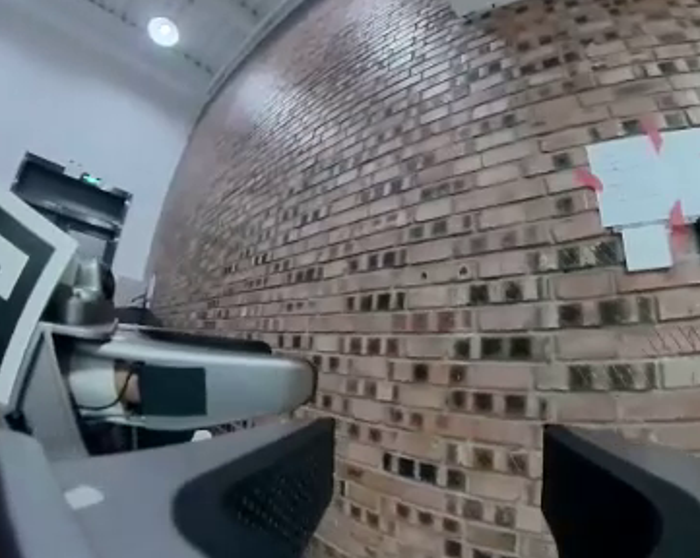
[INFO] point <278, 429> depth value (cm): 8
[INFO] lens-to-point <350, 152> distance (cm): 113
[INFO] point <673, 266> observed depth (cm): 32
